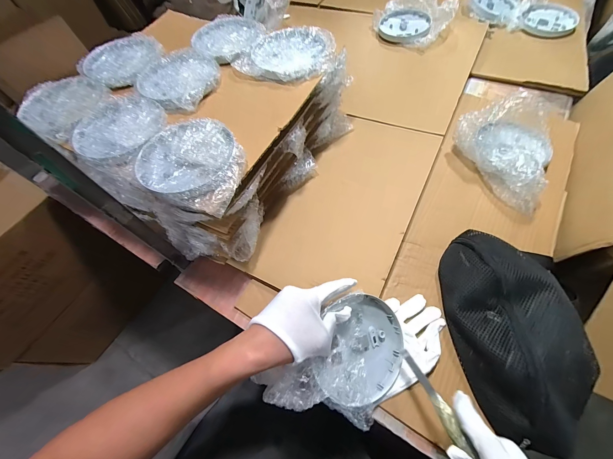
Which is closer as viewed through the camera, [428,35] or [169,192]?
[169,192]

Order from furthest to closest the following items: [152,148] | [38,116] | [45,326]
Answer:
[45,326] > [38,116] > [152,148]

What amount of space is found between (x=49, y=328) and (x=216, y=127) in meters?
0.839

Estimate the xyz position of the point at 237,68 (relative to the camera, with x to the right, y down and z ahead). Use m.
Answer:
(-0.121, -0.283, 0.460)

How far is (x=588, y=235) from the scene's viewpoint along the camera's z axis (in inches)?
15.98

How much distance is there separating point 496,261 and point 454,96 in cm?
40.3

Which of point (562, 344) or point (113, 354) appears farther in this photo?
point (113, 354)

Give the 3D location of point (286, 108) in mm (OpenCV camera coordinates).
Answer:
(-33, -194, 421)

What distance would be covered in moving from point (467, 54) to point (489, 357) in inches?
26.10

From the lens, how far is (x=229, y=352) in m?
0.285

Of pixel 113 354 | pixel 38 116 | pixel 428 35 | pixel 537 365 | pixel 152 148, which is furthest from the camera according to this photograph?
pixel 113 354

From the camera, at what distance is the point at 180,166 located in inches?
13.83

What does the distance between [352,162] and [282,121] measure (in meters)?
0.186

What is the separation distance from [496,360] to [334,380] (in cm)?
20.3

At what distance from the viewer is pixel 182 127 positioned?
385mm

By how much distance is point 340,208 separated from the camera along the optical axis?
0.523 m

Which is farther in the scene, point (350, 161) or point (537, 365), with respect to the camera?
point (350, 161)

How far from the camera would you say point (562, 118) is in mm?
573

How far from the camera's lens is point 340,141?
55.9 centimetres

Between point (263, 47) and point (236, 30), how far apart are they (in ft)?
0.285

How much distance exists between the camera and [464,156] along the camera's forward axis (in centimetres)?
52.9

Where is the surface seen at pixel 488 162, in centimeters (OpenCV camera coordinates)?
(33.5, -12.3, 48.3)

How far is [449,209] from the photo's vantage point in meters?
0.481
